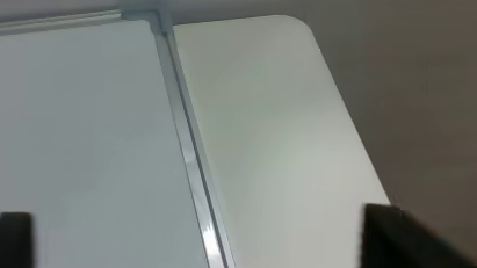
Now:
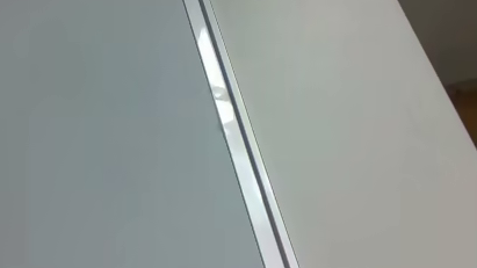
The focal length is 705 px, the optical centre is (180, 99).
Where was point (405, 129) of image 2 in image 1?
out of view
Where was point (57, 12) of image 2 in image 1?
[78, 250]
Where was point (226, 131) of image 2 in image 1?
out of view
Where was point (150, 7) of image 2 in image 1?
[170, 247]
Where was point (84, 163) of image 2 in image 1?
out of view
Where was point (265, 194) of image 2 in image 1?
out of view
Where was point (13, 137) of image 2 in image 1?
out of view
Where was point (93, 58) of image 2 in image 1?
out of view
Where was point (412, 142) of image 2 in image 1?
out of view
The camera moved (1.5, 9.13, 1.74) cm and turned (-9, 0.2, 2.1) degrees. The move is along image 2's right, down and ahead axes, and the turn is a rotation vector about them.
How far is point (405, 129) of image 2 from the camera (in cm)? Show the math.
In image 1: out of view, so can't triangulate
Depth by eye ~ 44.7 cm
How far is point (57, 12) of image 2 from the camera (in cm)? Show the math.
In image 1: (78, 250)
Lens distortion: small
With the camera's turn undone = (78, 250) rotated by (9, -0.2, -2.1) degrees = (81, 141)
Disparity in y = 141 - 12 = 129 px
Pixels from centre = 141 - 99 = 42 px
Depth = (focal length * move down - pixels from centre * move ahead) / disparity = (705 * 9.13 - 42 * 1.74) / 129 = (6436.65 - 73.08) / 129 = 6363.57 / 129 = 49.3 cm
